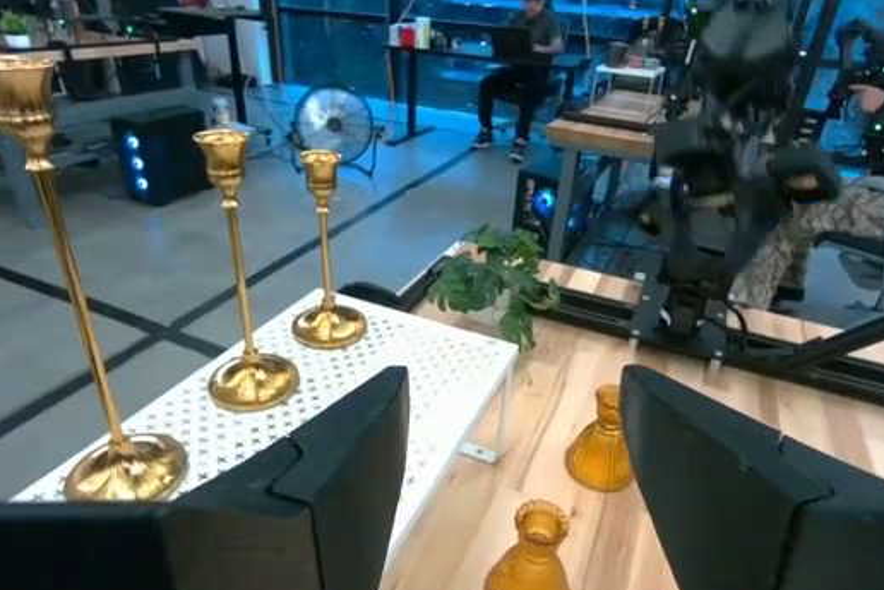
> distance left right from fingers to the white perforated platform?
[A] 2.0 cm to the left
[B] 2.0 cm to the right
[A] 2.0 cm to the left
> Would the hand remain short of the white perforated platform following a 48 cm forward move along its axis?
[A] Yes
[B] No
[B] No
